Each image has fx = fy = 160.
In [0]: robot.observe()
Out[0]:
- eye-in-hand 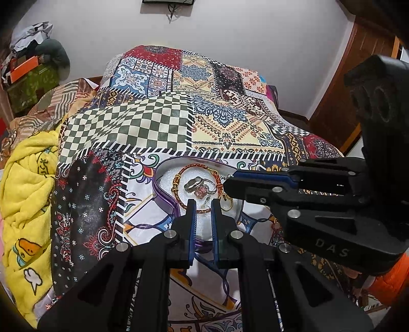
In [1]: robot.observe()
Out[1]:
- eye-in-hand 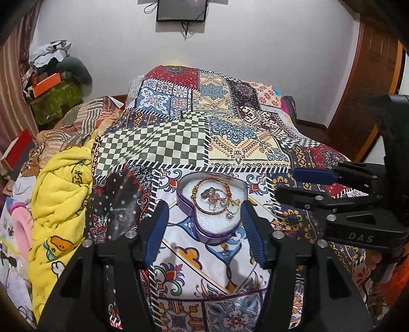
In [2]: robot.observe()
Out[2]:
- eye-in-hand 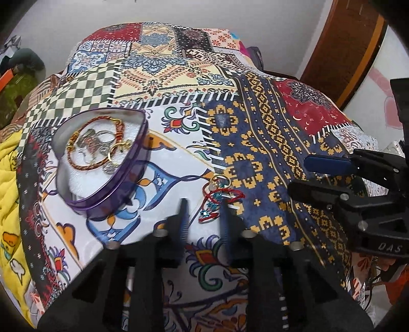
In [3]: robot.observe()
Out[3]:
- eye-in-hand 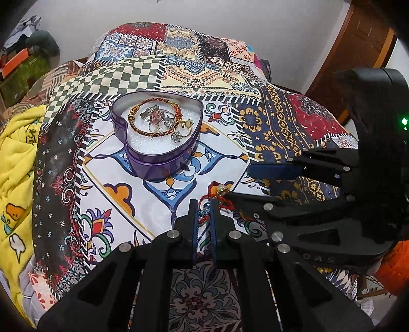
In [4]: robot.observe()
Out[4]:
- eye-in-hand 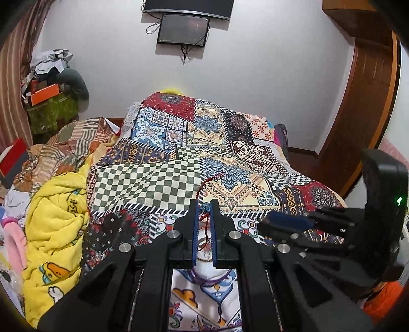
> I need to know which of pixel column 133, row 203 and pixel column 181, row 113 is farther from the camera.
pixel column 181, row 113
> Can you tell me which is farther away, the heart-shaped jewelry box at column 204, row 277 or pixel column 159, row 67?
pixel column 159, row 67
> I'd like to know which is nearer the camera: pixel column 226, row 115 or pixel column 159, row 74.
pixel column 226, row 115
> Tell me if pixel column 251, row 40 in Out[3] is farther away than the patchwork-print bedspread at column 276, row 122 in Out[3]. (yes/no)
yes
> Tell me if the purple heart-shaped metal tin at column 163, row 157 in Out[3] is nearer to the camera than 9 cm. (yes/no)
no
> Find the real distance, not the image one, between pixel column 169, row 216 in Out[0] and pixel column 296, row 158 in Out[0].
25.3 cm
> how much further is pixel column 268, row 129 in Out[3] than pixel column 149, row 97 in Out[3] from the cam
7.5 cm
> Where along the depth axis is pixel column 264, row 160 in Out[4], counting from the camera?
62.2 cm
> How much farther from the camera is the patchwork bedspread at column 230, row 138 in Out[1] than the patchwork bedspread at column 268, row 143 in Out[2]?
12.9 cm
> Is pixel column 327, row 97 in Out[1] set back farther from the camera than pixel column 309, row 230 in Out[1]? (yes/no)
yes
